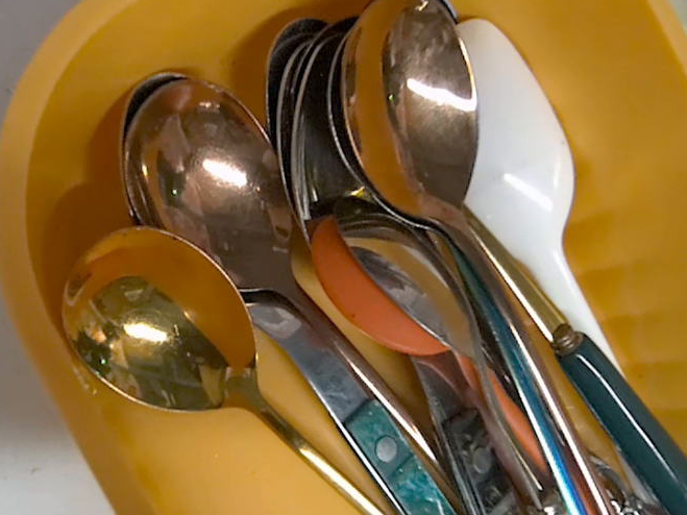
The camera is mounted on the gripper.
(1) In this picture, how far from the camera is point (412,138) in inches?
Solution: 7.3 inches
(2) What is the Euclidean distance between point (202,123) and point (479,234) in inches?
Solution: 3.3 inches
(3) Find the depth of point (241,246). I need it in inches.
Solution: 6.9 inches
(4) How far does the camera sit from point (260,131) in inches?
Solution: 7.0 inches
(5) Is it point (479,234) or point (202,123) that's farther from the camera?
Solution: point (479,234)
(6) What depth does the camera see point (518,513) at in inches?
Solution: 7.8 inches
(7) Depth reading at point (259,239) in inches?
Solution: 7.1 inches
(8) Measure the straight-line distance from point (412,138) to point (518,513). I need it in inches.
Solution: 3.9 inches
